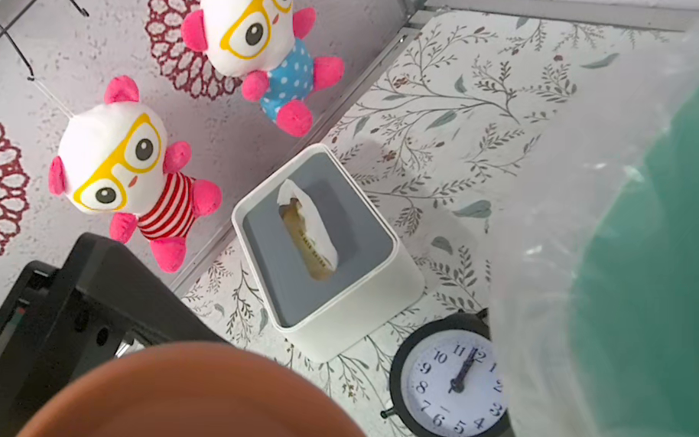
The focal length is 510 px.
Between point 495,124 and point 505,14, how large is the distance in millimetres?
162

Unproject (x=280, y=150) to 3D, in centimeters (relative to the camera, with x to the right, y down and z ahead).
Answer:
(-10.0, -8.9, 72.2)

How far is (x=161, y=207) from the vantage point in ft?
1.753

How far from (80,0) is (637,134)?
0.519 metres

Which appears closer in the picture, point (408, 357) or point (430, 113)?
point (408, 357)

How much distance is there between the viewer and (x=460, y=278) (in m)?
0.470

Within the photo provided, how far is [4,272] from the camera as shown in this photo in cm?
54.2

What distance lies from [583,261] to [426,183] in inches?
15.68

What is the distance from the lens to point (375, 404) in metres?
0.435

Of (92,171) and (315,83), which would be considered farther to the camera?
(315,83)

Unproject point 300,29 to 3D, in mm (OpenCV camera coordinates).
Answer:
(-60, -206, 606)

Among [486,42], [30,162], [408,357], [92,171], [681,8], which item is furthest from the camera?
[486,42]

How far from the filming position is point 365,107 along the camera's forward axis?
0.650 metres

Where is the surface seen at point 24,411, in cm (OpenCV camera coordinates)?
(-9.5, 5.4, 13.3)

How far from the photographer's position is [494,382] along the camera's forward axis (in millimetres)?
382

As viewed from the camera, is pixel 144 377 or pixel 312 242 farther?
pixel 312 242

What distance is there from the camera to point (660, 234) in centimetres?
16.3

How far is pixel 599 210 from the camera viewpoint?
0.153 meters

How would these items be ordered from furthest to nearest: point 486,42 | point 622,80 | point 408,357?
point 486,42 → point 408,357 → point 622,80

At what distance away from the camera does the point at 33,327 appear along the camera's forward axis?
5.43 inches

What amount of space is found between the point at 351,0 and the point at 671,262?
0.605 meters

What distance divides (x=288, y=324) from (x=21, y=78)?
0.372 meters

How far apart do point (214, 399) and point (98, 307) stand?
8.7 centimetres
